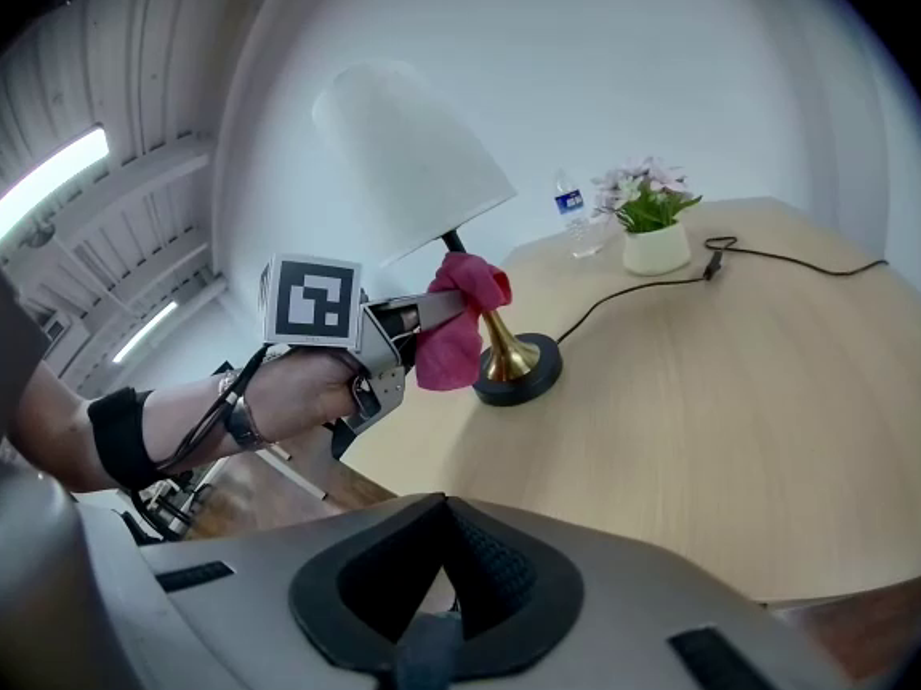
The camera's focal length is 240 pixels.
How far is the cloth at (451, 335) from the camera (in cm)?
26.0
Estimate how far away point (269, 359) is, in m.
0.165
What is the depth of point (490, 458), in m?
0.258
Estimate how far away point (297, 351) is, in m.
0.171
